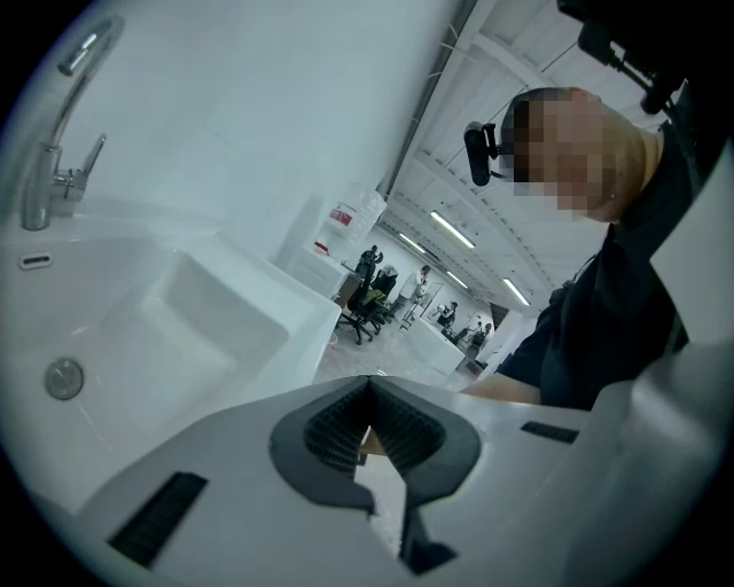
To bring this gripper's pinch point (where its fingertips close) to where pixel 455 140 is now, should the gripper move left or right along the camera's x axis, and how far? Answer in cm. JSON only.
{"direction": "right", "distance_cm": 113.5}

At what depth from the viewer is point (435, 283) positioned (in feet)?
15.928

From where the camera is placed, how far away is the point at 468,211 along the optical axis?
2.959m

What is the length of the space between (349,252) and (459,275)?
4775 millimetres

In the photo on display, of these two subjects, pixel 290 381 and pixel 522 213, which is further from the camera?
pixel 522 213

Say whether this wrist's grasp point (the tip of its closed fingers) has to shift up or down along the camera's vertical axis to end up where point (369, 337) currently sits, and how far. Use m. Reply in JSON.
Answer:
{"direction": "down", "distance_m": 0.676}

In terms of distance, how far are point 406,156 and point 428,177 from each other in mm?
711

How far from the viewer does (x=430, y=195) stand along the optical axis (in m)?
3.324

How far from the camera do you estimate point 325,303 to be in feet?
1.591

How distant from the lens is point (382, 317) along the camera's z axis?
2.500 meters

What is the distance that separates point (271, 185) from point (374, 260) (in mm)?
1859

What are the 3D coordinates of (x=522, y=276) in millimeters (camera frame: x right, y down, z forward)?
(3890, -389, 3496)

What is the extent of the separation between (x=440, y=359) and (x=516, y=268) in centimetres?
287.2

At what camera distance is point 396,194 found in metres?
4.127

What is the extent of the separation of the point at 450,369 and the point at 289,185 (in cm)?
408.3

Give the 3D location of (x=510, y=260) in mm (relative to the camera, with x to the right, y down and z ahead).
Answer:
(3358, -739, 3352)

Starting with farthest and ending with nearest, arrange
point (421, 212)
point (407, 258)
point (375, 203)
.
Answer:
point (407, 258)
point (421, 212)
point (375, 203)

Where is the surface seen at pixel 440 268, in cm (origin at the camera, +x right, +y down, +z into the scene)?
(217.2, -69.5, 487.2)

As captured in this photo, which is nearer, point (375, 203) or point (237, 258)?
point (237, 258)

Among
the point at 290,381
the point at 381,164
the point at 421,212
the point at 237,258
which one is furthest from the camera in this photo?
the point at 421,212

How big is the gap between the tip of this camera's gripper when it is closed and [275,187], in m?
0.829

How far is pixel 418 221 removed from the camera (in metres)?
4.423

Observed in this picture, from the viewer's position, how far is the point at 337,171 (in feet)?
3.482

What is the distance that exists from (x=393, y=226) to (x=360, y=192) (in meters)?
4.160

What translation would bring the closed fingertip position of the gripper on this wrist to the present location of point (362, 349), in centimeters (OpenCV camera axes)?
(-6.8, 72.7, 219.9)

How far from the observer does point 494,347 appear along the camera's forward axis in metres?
4.460

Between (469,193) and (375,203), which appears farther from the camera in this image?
(469,193)
